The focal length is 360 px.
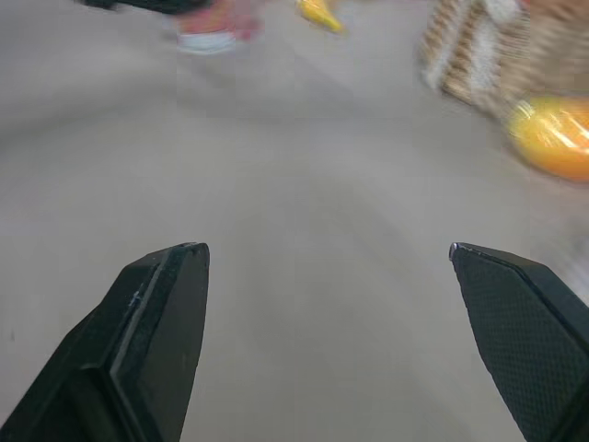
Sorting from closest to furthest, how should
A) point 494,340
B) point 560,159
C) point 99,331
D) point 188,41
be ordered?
point 99,331, point 494,340, point 560,159, point 188,41

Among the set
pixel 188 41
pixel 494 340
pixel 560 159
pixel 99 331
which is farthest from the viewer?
pixel 188 41

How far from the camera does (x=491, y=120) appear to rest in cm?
33.9

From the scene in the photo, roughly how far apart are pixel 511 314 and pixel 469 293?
0.061ft

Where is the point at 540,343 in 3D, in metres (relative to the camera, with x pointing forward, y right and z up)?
(0.065, 0.045, -0.022)

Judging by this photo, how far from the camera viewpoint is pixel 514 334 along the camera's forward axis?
0.073 metres

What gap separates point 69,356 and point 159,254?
0.028 metres

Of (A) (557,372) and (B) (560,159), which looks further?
(B) (560,159)

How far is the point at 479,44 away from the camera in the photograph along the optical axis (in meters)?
0.305

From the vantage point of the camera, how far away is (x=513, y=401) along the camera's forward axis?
0.073m

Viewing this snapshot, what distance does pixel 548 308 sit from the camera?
64mm

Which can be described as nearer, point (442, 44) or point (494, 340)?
point (494, 340)

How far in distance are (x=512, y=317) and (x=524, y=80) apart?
31.0cm

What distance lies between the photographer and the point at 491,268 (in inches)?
3.20

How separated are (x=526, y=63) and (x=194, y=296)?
337mm

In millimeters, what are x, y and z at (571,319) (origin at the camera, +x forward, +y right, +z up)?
(61, 47, -17)

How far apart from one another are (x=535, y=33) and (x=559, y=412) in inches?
12.56

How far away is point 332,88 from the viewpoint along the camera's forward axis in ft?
1.166

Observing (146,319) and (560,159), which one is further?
(560,159)

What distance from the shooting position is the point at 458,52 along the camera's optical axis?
1.057 feet

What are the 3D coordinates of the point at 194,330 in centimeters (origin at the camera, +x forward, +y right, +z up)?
(8.2, -2.3, -2.5)

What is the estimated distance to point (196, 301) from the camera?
0.085m

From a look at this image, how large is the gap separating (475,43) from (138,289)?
1.134 ft
